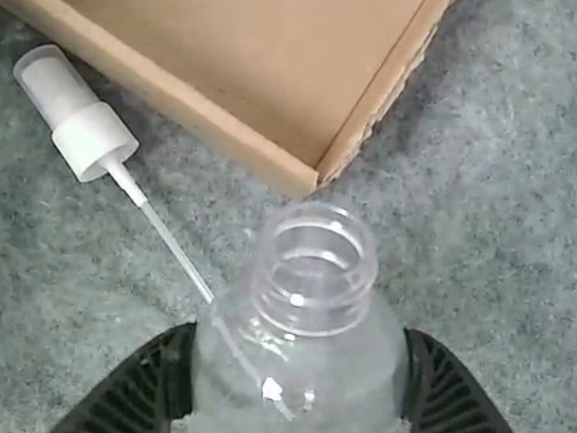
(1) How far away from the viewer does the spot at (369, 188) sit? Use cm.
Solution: 21.8 cm.
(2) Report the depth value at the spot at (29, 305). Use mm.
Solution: 206 mm.
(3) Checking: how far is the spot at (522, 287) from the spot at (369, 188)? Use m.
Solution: 0.068 m.
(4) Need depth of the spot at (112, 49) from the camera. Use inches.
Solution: 6.3 in.
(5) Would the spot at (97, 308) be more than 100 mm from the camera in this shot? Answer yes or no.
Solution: Yes.
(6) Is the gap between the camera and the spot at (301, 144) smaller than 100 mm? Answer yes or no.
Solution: No.
